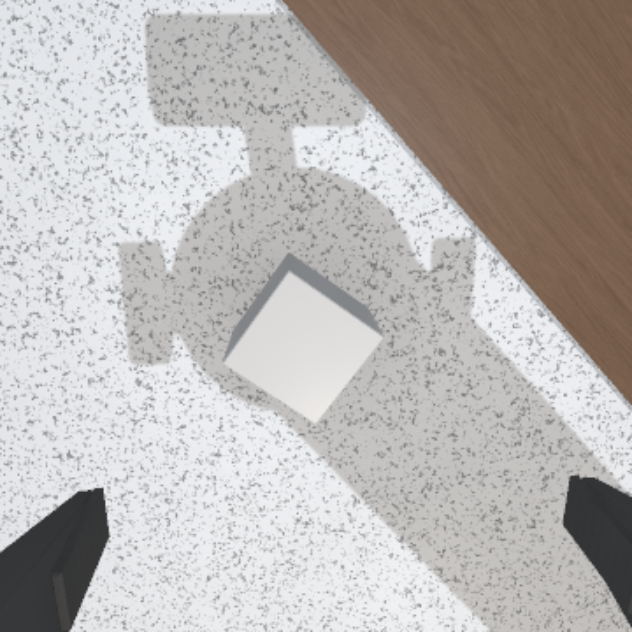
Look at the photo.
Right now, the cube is 7.0 centimeters from the gripper tips.
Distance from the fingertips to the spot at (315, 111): 12.9 centimeters.
